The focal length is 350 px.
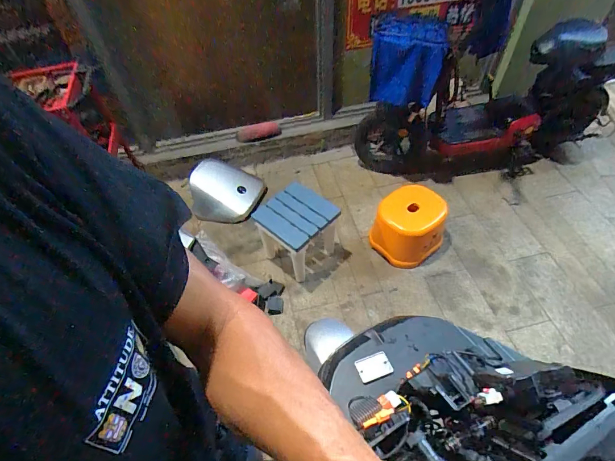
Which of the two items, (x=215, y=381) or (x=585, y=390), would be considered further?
(x=585, y=390)

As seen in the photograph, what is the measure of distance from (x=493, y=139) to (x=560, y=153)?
0.365m

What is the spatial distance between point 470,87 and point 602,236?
963 mm

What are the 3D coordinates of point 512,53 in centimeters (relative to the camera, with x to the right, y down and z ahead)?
(101.0, -87.3, 174.0)

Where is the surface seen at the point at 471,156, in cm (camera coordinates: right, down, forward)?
(84.8, -38.1, 182.5)

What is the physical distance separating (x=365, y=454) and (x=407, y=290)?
122.6cm

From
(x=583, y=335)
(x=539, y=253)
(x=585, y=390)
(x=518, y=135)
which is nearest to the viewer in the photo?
(x=585, y=390)

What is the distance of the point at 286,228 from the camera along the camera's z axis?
4.286ft

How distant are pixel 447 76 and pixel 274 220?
36.79 inches

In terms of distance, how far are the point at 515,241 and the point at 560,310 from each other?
336 millimetres

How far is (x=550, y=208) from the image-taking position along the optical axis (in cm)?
166.3

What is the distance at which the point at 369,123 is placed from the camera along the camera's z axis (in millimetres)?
1626

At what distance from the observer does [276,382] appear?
0.288 m

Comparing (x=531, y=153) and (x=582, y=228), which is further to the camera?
(x=531, y=153)

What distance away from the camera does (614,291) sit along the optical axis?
1.423 m

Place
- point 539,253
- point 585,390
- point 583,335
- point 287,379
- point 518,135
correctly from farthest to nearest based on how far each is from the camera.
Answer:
1. point 518,135
2. point 539,253
3. point 583,335
4. point 585,390
5. point 287,379

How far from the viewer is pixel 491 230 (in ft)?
5.268

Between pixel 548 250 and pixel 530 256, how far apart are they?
0.291 ft

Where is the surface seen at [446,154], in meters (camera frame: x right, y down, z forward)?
(0.710, -0.388, 1.803)

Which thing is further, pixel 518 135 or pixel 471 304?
pixel 518 135

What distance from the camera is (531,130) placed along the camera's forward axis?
175.9cm

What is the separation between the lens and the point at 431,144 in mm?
1767

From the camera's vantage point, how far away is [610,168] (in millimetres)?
1872
